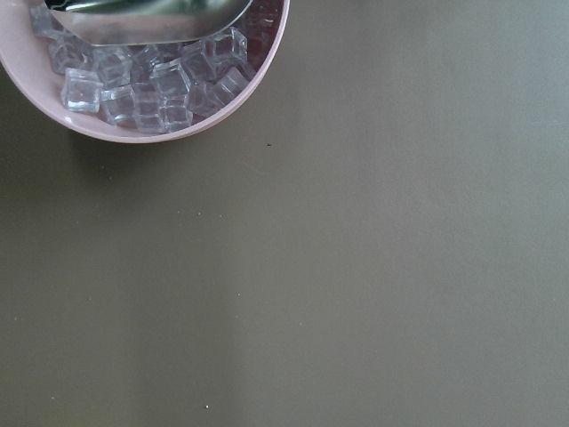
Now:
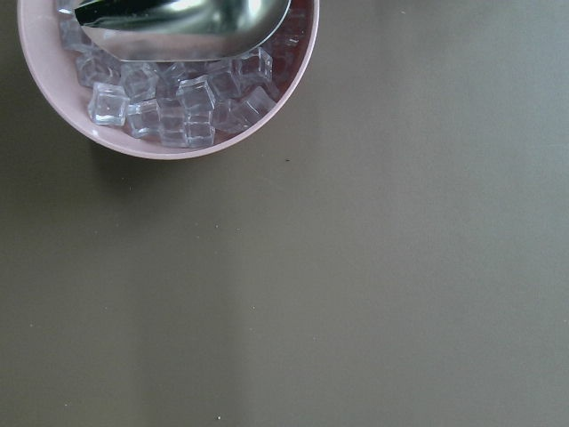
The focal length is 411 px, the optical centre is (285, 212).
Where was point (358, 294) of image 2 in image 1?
[344, 278]
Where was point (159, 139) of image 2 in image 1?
[136, 125]
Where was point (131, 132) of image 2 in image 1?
[106, 119]
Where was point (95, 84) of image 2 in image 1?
[67, 69]
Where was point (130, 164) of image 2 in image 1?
[110, 153]
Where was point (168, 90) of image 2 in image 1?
[143, 75]
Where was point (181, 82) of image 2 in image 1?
[156, 66]
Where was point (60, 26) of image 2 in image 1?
[30, 12]
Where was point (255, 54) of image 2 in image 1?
[228, 35]
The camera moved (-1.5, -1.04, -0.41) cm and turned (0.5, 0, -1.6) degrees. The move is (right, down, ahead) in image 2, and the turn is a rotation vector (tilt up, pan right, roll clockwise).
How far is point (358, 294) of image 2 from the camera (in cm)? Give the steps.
In image 1: (344, 278)
Lens distortion: small
Corrected for the turn = (344, 278) rotated by (-0.5, 0, 1.6) degrees = (342, 283)
Disparity in x = 342 - 358 = -16 px
Pixels from centre = 342 - 285 = 57 px
Depth = (focal length * move right - pixels from centre * move ahead) / disparity = (411 * (-1.5) - 57 * (-0.41)) / (-16) = (-616.5 - (-23.37)) / (-16) = -593.13 / (-16) = 37.1 cm
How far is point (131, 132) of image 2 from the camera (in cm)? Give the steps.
In image 1: (106, 119)
Lens distortion: small
Corrected for the turn = (106, 119) rotated by (-0.5, 0, 1.6) degrees = (109, 118)
Disparity in x = 109 - 131 = -22 px
Pixels from centre = 109 - 285 = -176 px
Depth = (focal length * move right - pixels from centre * move ahead) / disparity = (411 * (-1.5) - (-176) * (-0.41)) / (-22) = (-616.5 - 72.16) / (-22) = -688.66 / (-22) = 31.3 cm
